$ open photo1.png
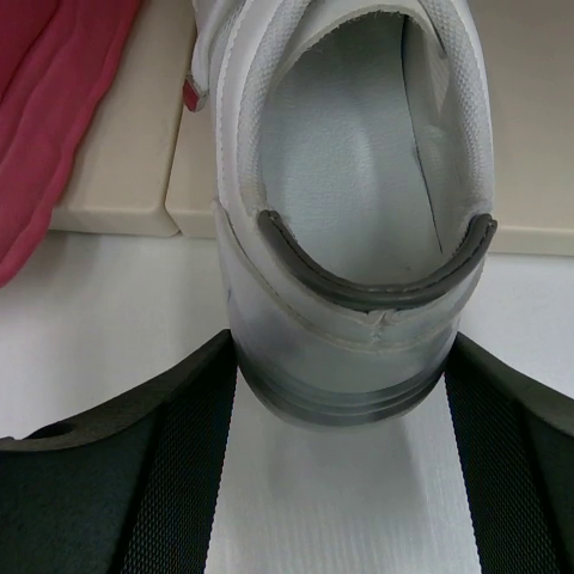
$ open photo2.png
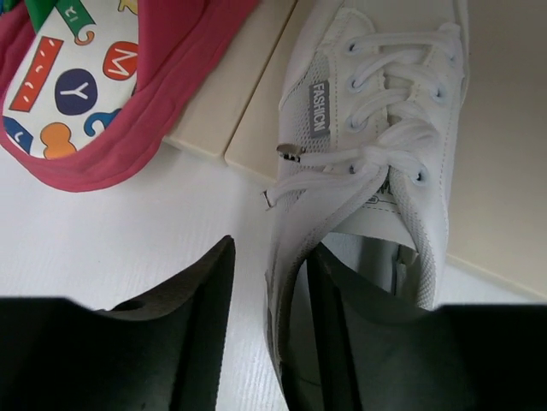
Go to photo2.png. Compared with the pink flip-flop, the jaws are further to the right in the image.
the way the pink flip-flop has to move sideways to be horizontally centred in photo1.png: right.
